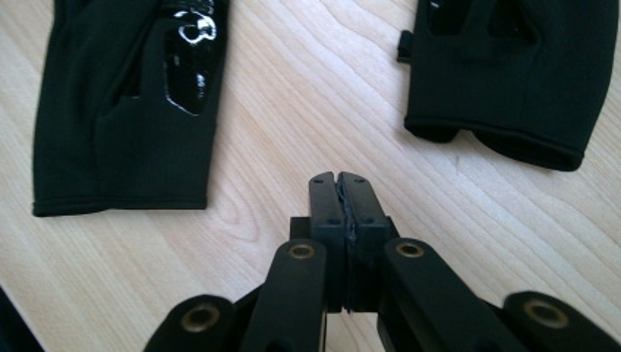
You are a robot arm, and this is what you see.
(1) Along the viewing direction, how far away is pixel (161, 150)? Give it in metres. Answer in a sentence.
Solution: The camera is separated from pixel (161, 150) by 0.158 m.
(2) What is the depth value of pixel (153, 314)? Give it in metres. Answer in a sentence.
Solution: The camera is separated from pixel (153, 314) by 0.159 m.
(3) Distance of pixel (239, 79) from camera < 0.08 m?
Solution: No.
(4) Looking at this photo, what's the depth of pixel (349, 166)? Give it in metres. Answer in a sentence.
Solution: Pixel (349, 166) has a depth from the camera of 0.164 m.
(5) Camera-to-pixel (93, 96) range? Give it in metres. Answer in a sentence.
Solution: Pixel (93, 96) sits 0.164 m from the camera.
(6) From the viewpoint of this shot, is pixel (60, 298) under 0.07 m away?
Solution: No.
